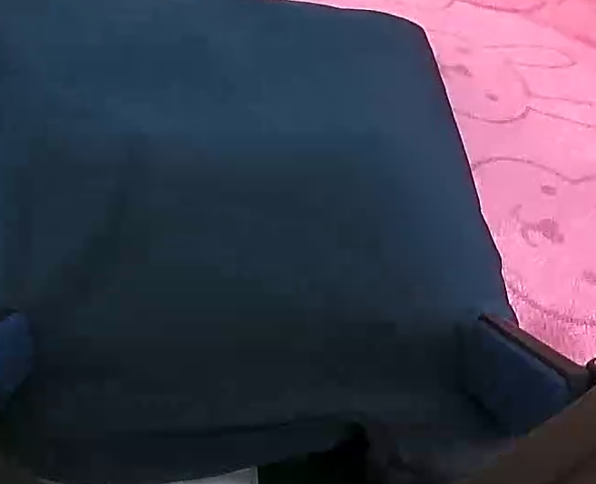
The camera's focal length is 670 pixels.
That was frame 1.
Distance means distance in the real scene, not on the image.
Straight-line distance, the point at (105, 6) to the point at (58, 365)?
12.8 cm

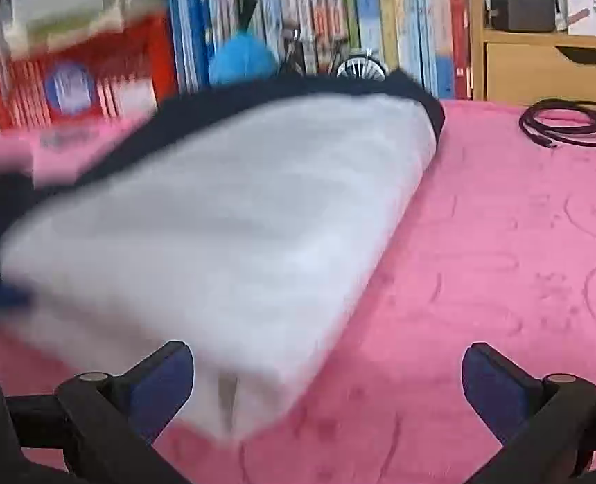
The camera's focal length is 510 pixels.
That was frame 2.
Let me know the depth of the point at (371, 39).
57.6 cm

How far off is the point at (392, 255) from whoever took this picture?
29.5 cm

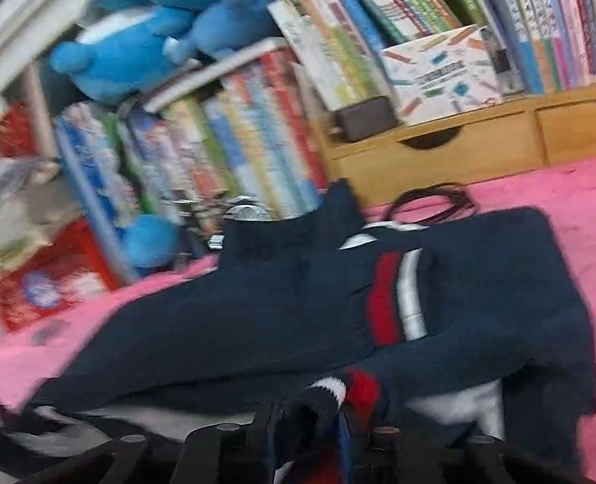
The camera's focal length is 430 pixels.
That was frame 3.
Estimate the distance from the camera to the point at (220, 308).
37.4 cm

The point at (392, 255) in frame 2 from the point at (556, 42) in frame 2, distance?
34.5 cm

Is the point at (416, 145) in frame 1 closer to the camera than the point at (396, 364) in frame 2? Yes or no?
Yes

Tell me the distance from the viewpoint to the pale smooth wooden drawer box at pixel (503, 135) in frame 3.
43.3 cm

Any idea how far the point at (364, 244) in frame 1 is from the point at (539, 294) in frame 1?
6.9 cm

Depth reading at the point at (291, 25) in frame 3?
50.9 cm

